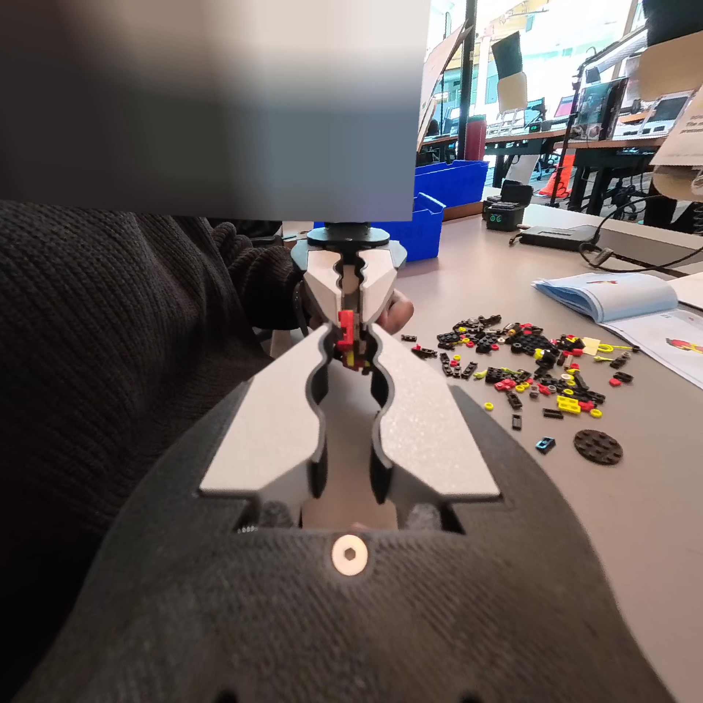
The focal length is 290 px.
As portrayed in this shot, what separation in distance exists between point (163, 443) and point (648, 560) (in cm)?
32.4

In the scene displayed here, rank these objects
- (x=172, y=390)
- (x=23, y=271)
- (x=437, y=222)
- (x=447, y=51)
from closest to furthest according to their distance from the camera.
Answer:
1. (x=23, y=271)
2. (x=172, y=390)
3. (x=437, y=222)
4. (x=447, y=51)

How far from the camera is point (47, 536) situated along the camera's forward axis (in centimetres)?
14.1

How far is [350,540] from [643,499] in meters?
0.269

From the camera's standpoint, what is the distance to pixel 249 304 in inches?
15.31

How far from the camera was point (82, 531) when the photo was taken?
0.153m

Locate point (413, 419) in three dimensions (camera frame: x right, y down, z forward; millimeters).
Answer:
(17, 19, 81)

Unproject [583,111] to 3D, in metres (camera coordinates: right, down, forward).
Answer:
(1.390, -1.438, 1.768)

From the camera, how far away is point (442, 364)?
35.4 cm

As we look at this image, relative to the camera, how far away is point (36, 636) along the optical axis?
0.491 feet

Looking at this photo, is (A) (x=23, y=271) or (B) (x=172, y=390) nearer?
(A) (x=23, y=271)

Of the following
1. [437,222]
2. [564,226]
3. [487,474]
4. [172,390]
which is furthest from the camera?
[564,226]

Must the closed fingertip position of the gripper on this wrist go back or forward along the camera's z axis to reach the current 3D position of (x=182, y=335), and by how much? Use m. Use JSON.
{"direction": "forward", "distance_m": 0.093}

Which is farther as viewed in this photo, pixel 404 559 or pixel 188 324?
pixel 188 324

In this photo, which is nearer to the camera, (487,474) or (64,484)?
(487,474)

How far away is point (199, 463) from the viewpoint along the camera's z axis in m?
0.069

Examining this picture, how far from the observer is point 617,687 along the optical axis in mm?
38

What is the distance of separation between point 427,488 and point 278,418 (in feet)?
0.137

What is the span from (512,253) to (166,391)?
65.2cm

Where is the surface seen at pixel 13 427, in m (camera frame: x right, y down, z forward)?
(-0.146, 0.033, 0.127)

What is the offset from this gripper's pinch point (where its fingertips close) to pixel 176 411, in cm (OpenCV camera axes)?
(-13.7, 6.2, 7.8)

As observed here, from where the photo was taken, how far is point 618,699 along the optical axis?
0.037 metres

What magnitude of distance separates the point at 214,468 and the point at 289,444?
0.017 m

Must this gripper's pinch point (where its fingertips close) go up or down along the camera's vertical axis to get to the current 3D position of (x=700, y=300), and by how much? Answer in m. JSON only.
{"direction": "up", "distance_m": 0.051}

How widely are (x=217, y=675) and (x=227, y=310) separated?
1.075 feet

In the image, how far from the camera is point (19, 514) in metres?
0.131

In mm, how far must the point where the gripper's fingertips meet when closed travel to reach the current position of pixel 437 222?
537
